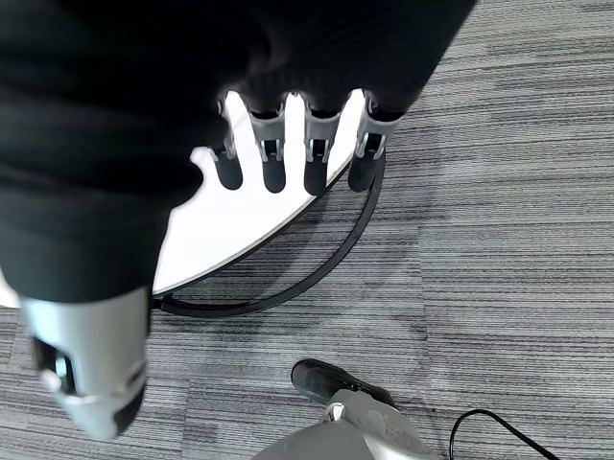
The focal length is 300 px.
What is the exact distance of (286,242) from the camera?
623mm

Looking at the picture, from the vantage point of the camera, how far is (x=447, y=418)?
52.2 centimetres

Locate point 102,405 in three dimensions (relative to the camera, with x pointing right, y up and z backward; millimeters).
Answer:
(-43, -36, -68)

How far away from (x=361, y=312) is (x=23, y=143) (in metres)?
0.58

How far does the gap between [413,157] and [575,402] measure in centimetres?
51.1

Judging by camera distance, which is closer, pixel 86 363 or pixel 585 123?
pixel 86 363

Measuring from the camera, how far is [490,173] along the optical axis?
58.7 centimetres

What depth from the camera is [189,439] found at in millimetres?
578

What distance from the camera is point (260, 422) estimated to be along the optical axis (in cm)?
56.4

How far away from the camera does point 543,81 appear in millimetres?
611

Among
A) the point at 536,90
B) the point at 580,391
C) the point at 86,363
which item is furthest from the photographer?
the point at 536,90

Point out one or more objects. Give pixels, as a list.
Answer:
- worktop (231, 225)

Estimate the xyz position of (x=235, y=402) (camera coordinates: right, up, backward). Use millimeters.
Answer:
(-108, -300, -578)

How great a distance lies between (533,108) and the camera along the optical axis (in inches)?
23.65

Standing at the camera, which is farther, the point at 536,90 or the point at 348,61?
the point at 536,90

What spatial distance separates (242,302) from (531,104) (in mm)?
701

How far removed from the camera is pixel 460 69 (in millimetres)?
648

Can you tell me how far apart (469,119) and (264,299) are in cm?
55.3
